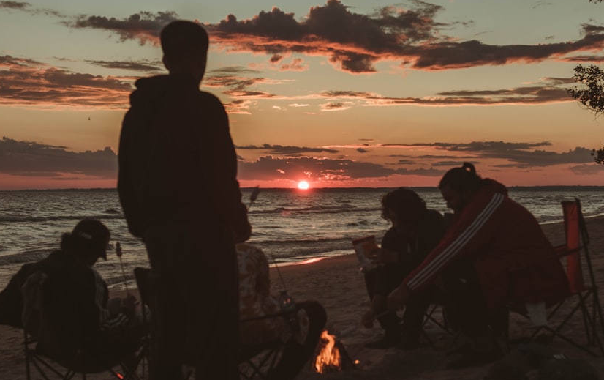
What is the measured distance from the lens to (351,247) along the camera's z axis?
994 inches

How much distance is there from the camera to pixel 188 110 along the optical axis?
289cm

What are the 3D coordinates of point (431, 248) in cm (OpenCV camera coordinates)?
(106, 48, 556)

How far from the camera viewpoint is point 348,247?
25.7 metres

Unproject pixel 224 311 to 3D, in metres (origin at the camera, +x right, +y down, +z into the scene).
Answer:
(-0.35, 0.54, 3.01)

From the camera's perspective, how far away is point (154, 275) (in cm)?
297

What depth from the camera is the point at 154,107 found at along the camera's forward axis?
295 cm

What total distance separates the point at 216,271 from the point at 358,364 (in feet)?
9.27

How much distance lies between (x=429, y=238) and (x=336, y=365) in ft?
4.17

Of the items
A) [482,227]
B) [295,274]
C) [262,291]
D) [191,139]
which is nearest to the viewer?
[191,139]

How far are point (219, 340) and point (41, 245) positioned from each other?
28.0 m

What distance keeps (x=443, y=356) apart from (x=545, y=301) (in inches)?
39.3

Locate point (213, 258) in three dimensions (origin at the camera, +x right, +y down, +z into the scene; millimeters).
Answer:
(-382, 295, 2942)

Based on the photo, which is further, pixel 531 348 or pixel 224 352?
pixel 531 348

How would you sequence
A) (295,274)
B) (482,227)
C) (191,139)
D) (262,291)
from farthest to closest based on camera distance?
(295,274) → (482,227) → (262,291) → (191,139)

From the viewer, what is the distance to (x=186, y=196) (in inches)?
114

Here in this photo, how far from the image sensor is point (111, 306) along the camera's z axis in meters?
4.29

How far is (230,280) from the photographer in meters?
3.02

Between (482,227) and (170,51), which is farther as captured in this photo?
(482,227)

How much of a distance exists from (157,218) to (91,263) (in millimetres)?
1464

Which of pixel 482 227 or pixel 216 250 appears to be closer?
pixel 216 250

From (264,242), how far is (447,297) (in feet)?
77.5

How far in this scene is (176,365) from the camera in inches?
121
